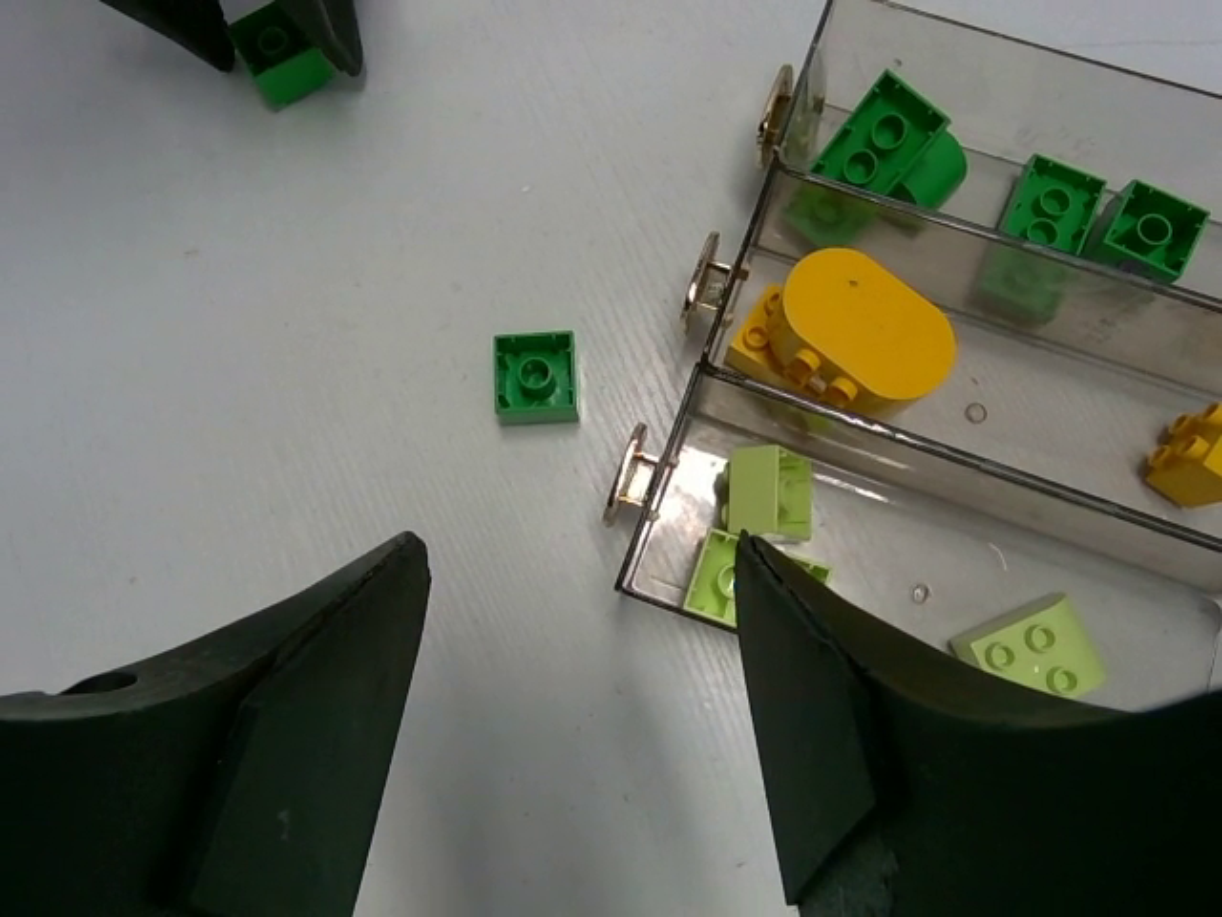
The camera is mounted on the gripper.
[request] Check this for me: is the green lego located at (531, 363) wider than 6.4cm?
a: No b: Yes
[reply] a
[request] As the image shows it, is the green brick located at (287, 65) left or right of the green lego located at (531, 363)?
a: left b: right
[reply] a
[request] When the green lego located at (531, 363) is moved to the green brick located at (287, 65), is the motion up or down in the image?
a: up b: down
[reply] a
